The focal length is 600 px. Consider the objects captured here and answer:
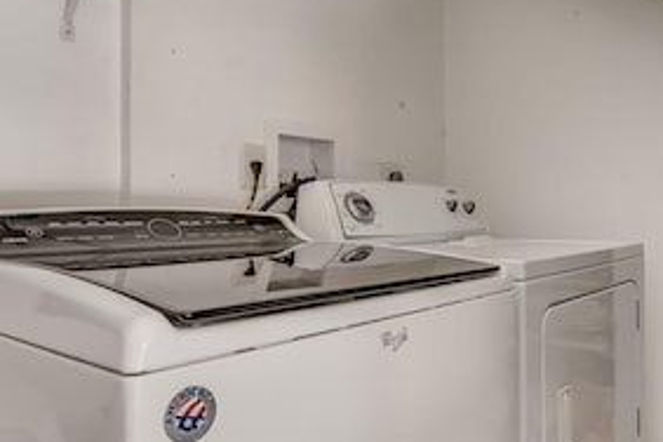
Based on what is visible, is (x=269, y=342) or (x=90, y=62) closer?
(x=269, y=342)

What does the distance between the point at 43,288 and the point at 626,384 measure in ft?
5.55

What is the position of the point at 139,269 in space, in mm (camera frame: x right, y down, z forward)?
(-290, 82, 996)

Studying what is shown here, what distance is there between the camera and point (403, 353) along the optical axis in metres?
0.95

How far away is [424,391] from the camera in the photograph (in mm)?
989

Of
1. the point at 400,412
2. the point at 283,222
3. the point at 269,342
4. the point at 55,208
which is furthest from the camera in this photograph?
the point at 283,222

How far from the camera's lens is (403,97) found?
2.50 meters

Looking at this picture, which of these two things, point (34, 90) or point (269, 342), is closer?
point (269, 342)

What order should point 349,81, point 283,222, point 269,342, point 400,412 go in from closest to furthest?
point 269,342 < point 400,412 < point 283,222 < point 349,81

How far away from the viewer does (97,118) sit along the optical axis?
151 cm

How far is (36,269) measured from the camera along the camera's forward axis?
2.91 ft

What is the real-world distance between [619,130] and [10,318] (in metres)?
2.17

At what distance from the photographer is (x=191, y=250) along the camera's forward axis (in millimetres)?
1273

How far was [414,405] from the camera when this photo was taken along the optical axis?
3.18 ft

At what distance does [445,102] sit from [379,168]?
0.64 metres

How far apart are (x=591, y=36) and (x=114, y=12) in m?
1.76

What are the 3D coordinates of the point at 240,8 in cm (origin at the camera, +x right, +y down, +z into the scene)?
(-24, -59, 184)

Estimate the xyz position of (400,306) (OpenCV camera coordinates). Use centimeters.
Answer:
(12, 14, 96)

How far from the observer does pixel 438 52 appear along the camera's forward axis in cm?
275

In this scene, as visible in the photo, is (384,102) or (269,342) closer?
(269,342)

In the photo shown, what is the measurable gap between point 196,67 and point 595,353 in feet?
4.39

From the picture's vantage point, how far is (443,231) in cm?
194

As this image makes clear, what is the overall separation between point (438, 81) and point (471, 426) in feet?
6.36
